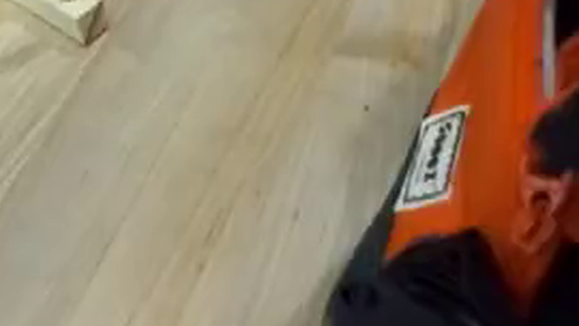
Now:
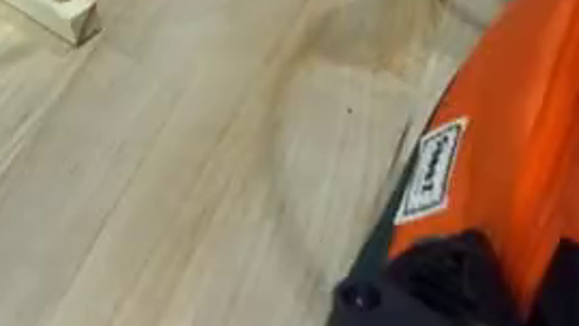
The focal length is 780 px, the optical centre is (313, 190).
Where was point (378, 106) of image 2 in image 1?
[396, 101]
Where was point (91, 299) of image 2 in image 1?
[103, 313]
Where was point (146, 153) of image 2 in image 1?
[157, 157]
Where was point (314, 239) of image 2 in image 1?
[329, 245]
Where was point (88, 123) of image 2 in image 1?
[98, 127]
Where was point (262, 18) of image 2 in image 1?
[275, 9]
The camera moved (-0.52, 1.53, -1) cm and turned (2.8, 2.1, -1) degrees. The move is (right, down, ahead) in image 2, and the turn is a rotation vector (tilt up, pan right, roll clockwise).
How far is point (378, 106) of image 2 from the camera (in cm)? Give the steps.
Same point in image 1: (396, 101)
Lens distortion: small
Corrected for the turn = (396, 101) rotated by (-2.8, -2.1, 1) degrees = (368, 141)
Shift in y = 141 - 106 = 35 px
Pixels from centre = 141 - 190 = -49 px
Depth = (focal length * move down - pixels from centre * move ahead) / shift = (780 * 1.53 - (-49) * (-1)) / 35 = (1193.4 - 49) / 35 = 1144.4 / 35 = 32.7 cm
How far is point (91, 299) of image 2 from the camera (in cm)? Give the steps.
Same point in image 1: (103, 313)
Lens distortion: small
Corrected for the turn = (103, 313) rotated by (-2.8, -2.1, 1) degrees = (67, 350)
Shift in y = 350 - 299 = 51 px
Pixels from centre = 350 - 190 = 160 px
Depth = (focal length * move down - pixels from centre * move ahead) / shift = (780 * 1.53 - 160 * (-1)) / 51 = (1193.4 - (-160)) / 51 = 1353.4 / 51 = 26.5 cm
